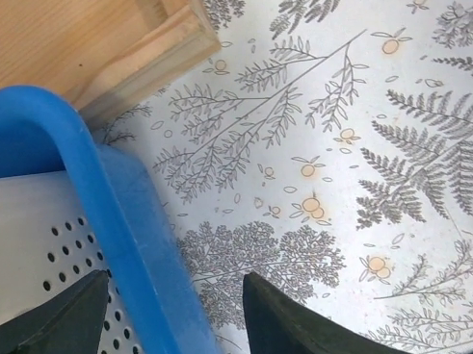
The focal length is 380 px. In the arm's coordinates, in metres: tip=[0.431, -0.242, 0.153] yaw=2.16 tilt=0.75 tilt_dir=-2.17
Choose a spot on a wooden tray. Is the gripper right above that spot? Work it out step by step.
Wooden tray: pixel (104, 51)
Spot straight below the gripper: (238, 219)
Offset right in the image ≈ -0.108 m
Offset up in the image ≈ 0.128 m
Image right, in the arm's axes = (cos(yaw), sin(yaw)) = (cos(2.16), sin(2.16)) = (-0.556, 0.831)
Image up, in the arm's axes = (-sin(yaw), cos(yaw)) = (-0.831, -0.556)
Move = offset right × image right + offset up × image up = -0.108 × (-0.556, 0.831) + 0.128 × (-0.831, -0.556) = (-0.046, -0.161) m
New position = tip + move = (0.431, -0.242) + (-0.046, -0.161) = (0.385, -0.403) m
Distance to move = √((-0.046)² + (-0.161)²) = 0.167 m
Lined up (within 0.02 m)? 0.167 ≥ 0.02, so no
